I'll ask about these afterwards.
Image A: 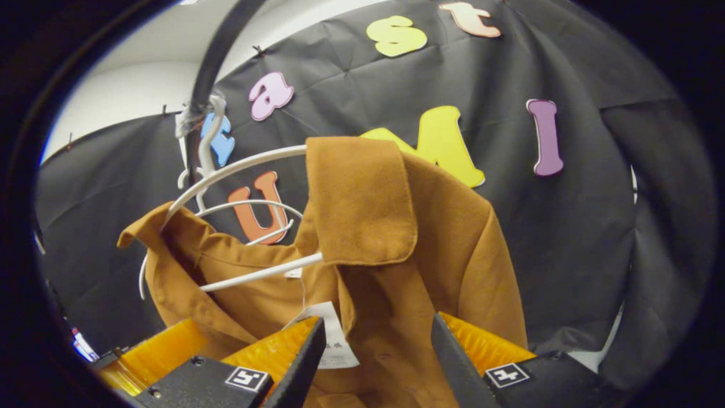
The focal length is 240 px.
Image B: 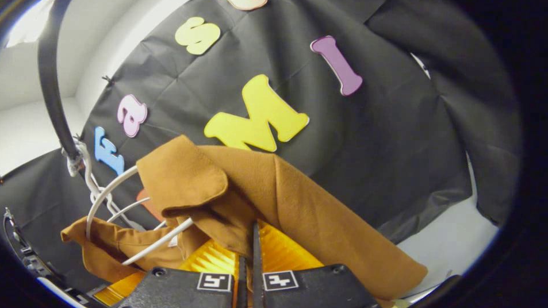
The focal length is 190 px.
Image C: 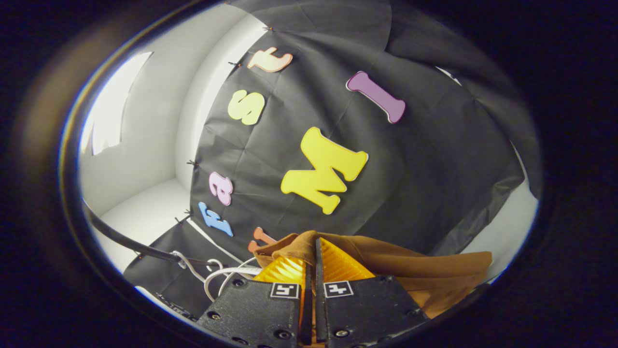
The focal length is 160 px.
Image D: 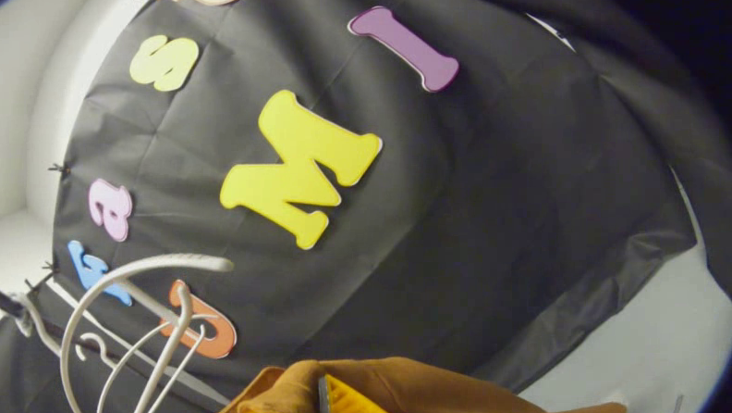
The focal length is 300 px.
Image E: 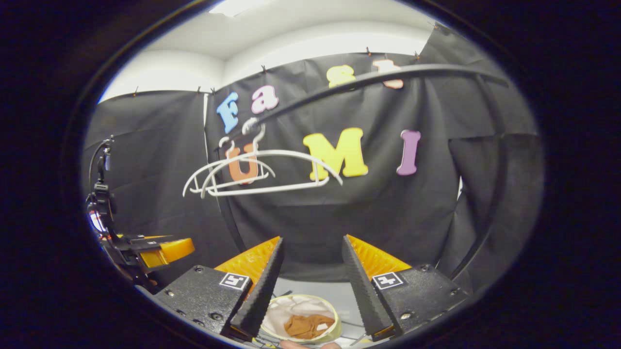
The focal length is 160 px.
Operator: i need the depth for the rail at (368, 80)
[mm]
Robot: 136 millimeters
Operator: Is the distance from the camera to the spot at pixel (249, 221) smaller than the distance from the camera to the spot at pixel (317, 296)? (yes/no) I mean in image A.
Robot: no
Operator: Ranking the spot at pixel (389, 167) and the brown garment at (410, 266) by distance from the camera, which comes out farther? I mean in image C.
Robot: the spot at pixel (389, 167)
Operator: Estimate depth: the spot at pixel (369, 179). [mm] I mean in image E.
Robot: 878 millimeters
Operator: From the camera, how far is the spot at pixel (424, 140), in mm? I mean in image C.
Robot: 530 millimeters
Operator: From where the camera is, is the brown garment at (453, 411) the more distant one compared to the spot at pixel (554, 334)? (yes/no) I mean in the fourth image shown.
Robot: no
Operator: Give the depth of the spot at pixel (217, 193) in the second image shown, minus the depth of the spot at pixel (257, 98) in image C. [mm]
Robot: -575 millimeters
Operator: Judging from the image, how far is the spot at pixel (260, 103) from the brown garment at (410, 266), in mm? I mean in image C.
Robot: 898 millimeters
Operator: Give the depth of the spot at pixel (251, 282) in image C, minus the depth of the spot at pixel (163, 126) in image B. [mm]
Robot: -640 millimeters
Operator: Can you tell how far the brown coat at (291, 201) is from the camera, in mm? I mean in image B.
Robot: 156 millimeters
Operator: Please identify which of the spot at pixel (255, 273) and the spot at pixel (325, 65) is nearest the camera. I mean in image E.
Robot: the spot at pixel (255, 273)
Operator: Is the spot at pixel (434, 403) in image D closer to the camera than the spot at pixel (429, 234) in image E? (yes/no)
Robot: yes
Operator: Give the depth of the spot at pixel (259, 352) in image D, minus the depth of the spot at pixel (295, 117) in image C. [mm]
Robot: 113 millimeters
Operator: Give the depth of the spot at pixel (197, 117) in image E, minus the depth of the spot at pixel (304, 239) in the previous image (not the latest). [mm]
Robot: 176 millimeters
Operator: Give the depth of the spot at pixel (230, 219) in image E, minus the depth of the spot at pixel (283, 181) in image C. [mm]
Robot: 162 millimeters
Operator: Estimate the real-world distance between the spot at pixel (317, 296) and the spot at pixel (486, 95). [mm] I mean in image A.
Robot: 791 millimeters
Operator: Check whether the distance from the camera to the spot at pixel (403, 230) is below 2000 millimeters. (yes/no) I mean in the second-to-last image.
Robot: yes
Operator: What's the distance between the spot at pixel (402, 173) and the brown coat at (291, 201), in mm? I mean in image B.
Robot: 896 millimeters
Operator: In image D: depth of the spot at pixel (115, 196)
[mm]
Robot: 683 millimeters
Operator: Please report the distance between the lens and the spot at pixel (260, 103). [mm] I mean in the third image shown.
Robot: 705 millimeters
